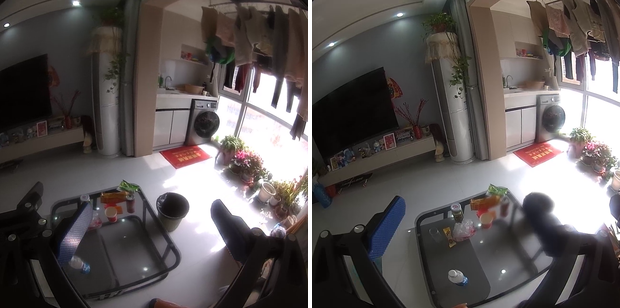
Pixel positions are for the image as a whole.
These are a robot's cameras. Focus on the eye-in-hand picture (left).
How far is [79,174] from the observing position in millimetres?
1757

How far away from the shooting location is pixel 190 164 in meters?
2.133

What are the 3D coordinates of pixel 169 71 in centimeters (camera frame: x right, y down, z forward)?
(27.0, -139.4, 219.9)

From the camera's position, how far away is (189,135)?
2491mm

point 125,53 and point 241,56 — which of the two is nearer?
point 241,56

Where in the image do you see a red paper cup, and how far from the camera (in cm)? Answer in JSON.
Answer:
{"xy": [111, 213], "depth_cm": 76.7}

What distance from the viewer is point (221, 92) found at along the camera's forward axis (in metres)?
2.349

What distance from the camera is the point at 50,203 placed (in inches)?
51.08

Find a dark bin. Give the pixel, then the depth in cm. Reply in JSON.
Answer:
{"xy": [172, 211], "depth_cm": 123.6}

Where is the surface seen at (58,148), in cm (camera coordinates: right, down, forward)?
(-173.7, -12.6, 226.7)

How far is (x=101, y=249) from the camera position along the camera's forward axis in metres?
0.668

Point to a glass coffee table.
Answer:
(133, 256)

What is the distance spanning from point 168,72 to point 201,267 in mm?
2662

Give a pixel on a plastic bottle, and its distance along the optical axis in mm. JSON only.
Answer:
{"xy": [79, 263], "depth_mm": 439}

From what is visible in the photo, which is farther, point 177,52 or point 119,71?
point 177,52

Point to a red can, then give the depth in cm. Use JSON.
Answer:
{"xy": [130, 203], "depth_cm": 81.1}

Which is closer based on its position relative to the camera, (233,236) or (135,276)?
(233,236)

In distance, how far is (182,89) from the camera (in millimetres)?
2438

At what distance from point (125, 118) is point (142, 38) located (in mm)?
1074

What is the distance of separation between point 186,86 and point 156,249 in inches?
95.67

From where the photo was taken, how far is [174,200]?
1.255m

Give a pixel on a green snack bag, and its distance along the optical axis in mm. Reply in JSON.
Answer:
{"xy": [129, 186], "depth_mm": 1043}

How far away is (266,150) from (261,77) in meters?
1.179
